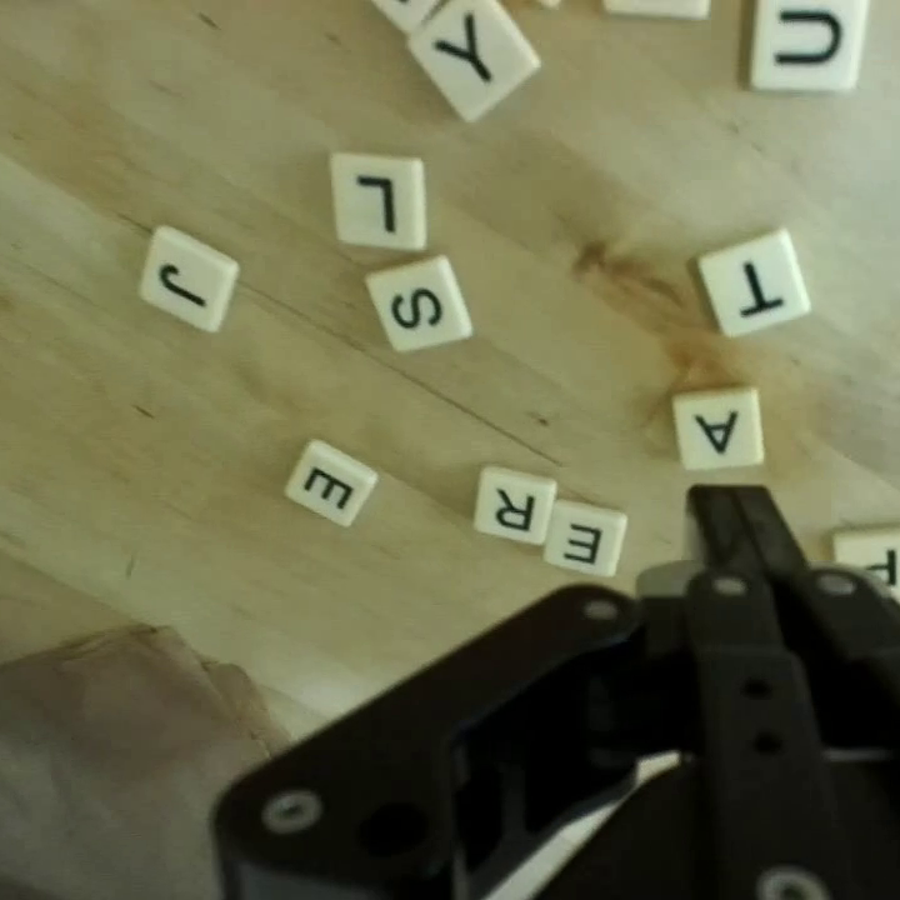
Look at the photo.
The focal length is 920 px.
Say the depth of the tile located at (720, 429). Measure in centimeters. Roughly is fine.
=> 21 cm from the camera.
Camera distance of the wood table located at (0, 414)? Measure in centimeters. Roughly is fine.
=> 24 cm, roughly.
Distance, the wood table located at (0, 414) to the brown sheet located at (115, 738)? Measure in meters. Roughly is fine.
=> I'd say 0.12 m.
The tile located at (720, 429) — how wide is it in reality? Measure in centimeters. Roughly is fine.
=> My estimate is 2 cm.
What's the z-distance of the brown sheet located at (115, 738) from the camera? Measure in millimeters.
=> It's about 298 mm away.
